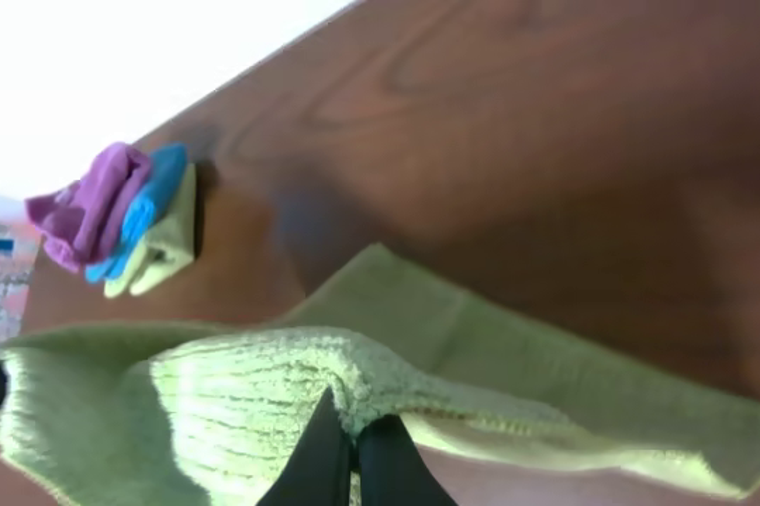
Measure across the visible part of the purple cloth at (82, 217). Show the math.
True size ≈ 13.4 cm
Edges: (45, 242), (150, 174)
Size in the image = √((150 − 45)² + (242 − 174)²) = 125 px
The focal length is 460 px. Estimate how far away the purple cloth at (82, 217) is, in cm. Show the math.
Depth = focal length × true size / size in the image = 460 × 13.4 / 125 = 49.3 cm
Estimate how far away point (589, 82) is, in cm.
26.6
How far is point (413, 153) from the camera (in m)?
0.337
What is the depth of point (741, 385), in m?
0.193
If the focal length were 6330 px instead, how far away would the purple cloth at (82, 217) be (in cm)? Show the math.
Depth = focal length × true size / size in the image = 6330 × 13.4 / 125 = 678.6 cm
